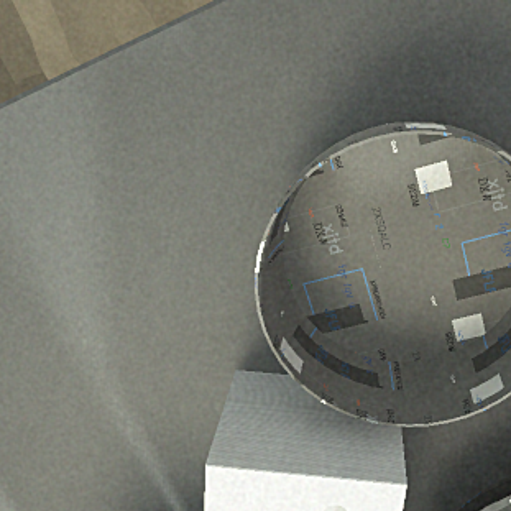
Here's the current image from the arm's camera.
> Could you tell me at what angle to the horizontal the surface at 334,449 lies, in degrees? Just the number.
90
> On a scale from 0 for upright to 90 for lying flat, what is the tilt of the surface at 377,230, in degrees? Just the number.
90
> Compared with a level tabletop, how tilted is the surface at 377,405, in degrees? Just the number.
88
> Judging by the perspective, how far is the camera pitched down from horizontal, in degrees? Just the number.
69
